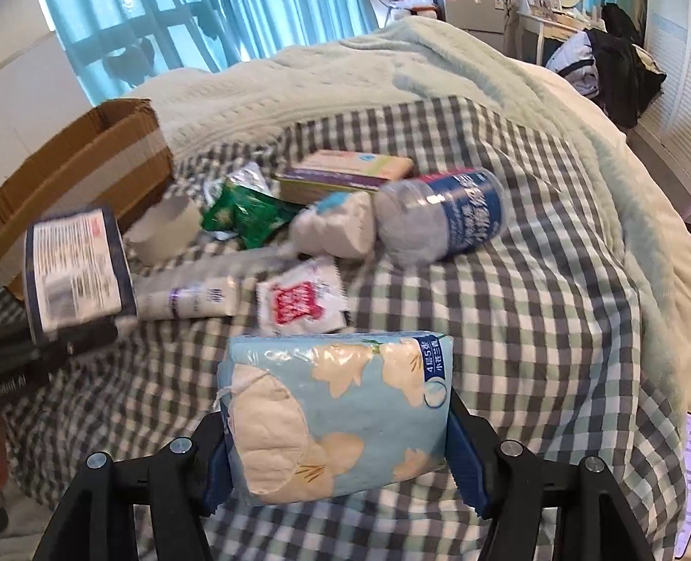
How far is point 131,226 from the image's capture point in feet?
1.06

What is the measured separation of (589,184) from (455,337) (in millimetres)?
263

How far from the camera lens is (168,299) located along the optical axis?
0.723ft

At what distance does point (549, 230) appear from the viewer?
0.21m

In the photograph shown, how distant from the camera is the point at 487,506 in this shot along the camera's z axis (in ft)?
0.18

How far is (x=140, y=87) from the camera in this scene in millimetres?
676

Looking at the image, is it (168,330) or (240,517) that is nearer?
(240,517)

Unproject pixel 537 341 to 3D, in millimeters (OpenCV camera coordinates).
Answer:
(119, 36, 163)

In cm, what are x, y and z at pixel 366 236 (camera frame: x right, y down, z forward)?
(1.4, -3.0, 21.0)

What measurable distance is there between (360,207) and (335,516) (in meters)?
0.20

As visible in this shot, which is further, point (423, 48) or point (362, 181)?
point (423, 48)

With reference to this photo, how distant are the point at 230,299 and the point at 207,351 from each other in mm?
43

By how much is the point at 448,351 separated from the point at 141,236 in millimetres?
300

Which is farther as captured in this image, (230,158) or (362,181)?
(230,158)

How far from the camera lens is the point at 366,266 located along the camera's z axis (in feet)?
0.69

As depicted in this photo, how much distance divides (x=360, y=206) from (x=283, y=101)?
0.27m

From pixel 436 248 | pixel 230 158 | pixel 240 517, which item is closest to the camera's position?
pixel 240 517

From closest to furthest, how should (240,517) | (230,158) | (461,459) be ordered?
(461,459) < (240,517) < (230,158)

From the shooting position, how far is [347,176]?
0.847 ft

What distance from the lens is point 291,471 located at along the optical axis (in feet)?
0.26

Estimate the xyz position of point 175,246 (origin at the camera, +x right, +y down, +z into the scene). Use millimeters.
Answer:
(-166, -36, 271)

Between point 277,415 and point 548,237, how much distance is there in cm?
22.9

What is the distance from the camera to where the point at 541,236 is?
0.688 feet
